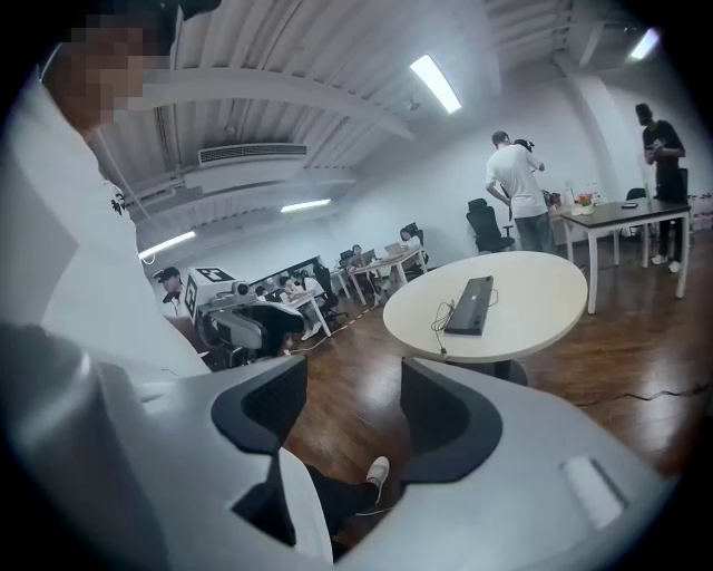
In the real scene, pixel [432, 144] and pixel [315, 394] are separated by 12.7 ft, point to point.
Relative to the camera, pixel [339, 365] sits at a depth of 5.2 ft.
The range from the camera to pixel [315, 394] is 4.2 ft.
